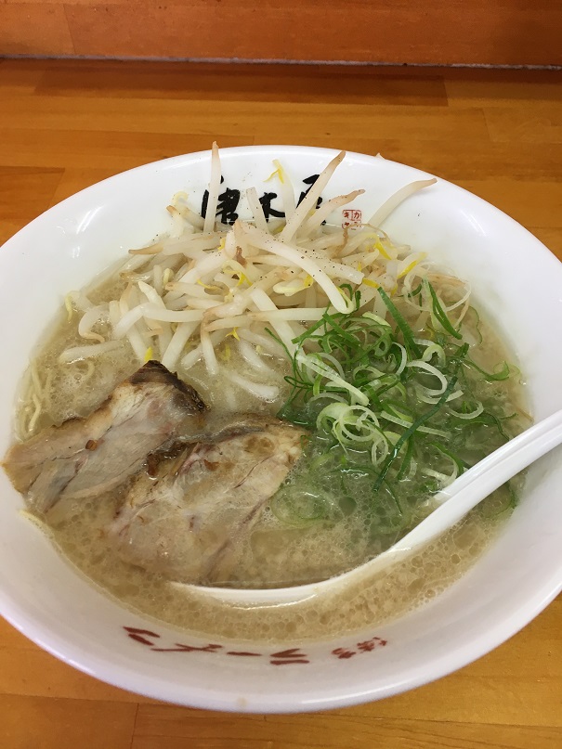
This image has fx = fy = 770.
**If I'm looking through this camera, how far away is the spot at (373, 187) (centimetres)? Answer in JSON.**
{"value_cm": 32.1}

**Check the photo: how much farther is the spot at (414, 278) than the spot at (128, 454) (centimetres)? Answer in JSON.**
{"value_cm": 4.2}

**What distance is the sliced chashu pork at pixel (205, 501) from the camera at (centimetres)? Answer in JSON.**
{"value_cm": 25.4}

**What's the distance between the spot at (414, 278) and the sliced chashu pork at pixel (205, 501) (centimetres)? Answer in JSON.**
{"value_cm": 12.5}

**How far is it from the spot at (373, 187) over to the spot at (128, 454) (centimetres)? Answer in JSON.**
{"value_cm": 15.0}

